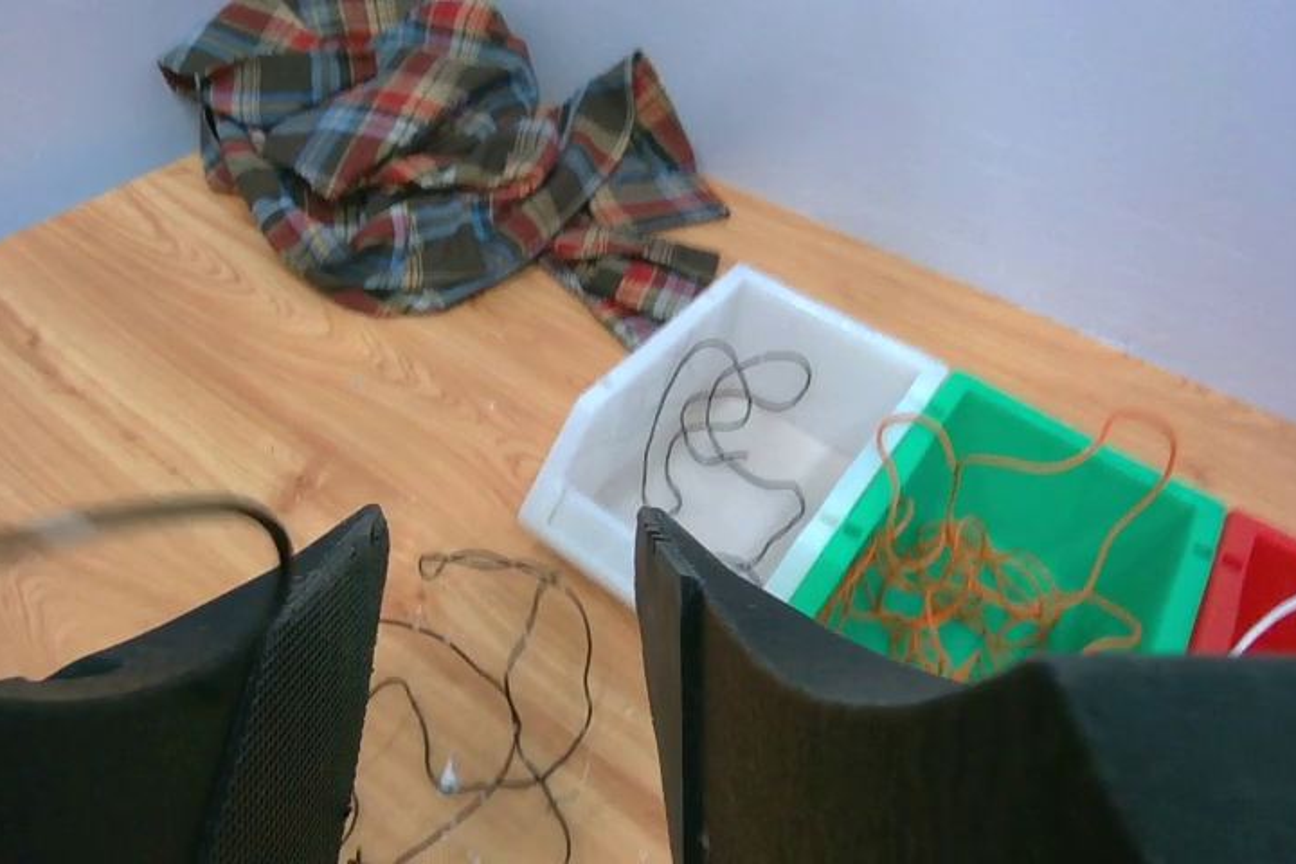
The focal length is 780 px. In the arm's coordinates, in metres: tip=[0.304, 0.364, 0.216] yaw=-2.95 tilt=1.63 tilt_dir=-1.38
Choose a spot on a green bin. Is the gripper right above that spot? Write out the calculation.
Green bin: at (1183, 495)
Spot straight below the gripper: (503, 844)
Offset right in the picture ≈ 0.284 m
Offset up in the picture ≈ 0.118 m
Picture right, in the arm's axes = (cos(yaw), sin(yaw)) = (cos(-2.95), sin(-2.95)) = (-0.982, -0.190)
Picture up, in the arm's axes = (-sin(yaw), cos(yaw)) = (0.190, -0.982)
Move = offset right · picture right + offset up · picture up = 0.284 · (-0.982, -0.190) + 0.118 · (0.190, -0.982) = (-0.256, -0.170) m
Goal = tip + move = (0.304, 0.364) + (-0.256, -0.170) = (0.048, 0.194) m
Distance to move = √((-0.256)² + (-0.170)²) = 0.307 m
Lined up (within 0.02 m)? 0.307 ≥ 0.02, so no
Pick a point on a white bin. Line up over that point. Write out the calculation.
White bin: at (580, 488)
Spot straight below the gripper: (503, 844)
Offset right in the picture ≈ 0.031 m
Offset up in the picture ≈ 0.155 m
Picture right, in the arm's axes = (cos(yaw), sin(yaw)) = (cos(-2.95), sin(-2.95)) = (-0.982, -0.190)
Picture up, in the arm's axes = (-sin(yaw), cos(yaw)) = (0.190, -0.982)
Move = offset right · picture right + offset up · picture up = 0.031 · (-0.982, -0.190) + 0.155 · (0.190, -0.982) = (-0.001, -0.158) m
Goal = tip + move = (0.304, 0.364) + (-0.001, -0.158) = (0.303, 0.206) m
Distance to move = √((-0.001)² + (-0.158)²) = 0.158 m
Already lined up (within 0.02 m)? 0.158 ≥ 0.02, so no
